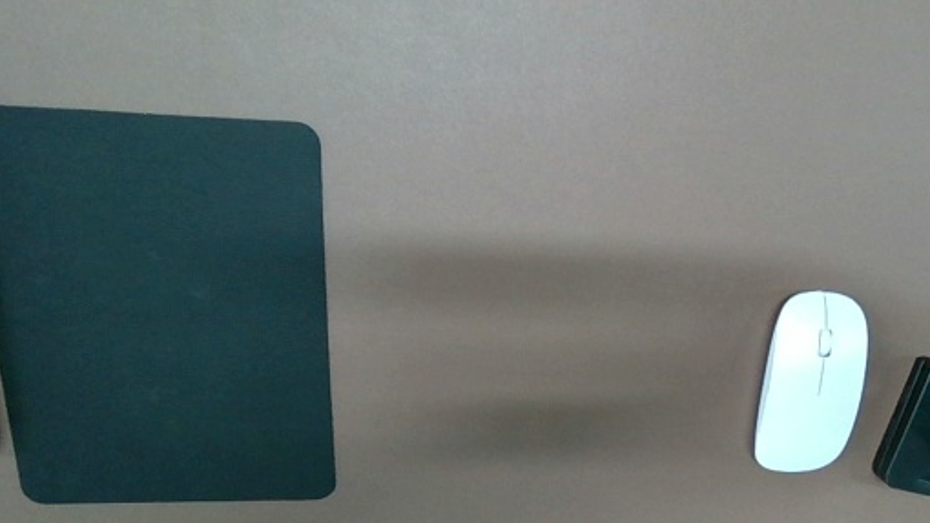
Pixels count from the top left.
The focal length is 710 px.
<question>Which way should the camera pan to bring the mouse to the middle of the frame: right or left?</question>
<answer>Right.</answer>
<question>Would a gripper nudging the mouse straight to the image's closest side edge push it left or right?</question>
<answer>Right.</answer>
